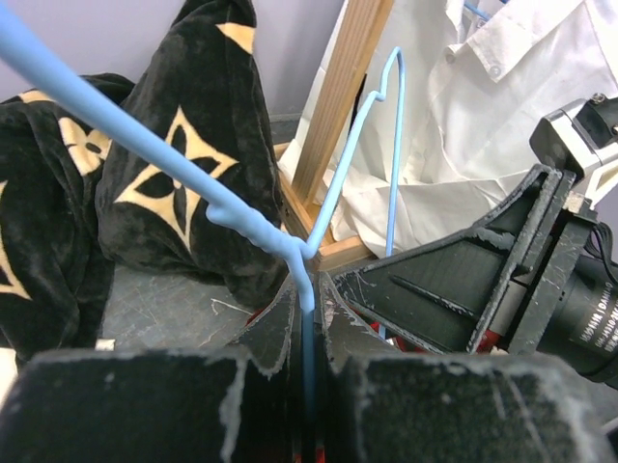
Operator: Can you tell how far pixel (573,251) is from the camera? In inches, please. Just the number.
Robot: 6.3
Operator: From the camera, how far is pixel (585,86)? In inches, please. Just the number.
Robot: 12.9
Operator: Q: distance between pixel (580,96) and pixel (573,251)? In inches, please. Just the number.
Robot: 9.8
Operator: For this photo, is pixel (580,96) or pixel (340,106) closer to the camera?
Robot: pixel (580,96)
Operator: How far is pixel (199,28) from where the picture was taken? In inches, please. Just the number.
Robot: 20.3
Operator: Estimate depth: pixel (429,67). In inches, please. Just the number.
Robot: 18.9
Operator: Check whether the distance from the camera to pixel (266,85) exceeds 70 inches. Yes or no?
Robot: no
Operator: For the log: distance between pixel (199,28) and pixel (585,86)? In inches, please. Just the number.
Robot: 18.4
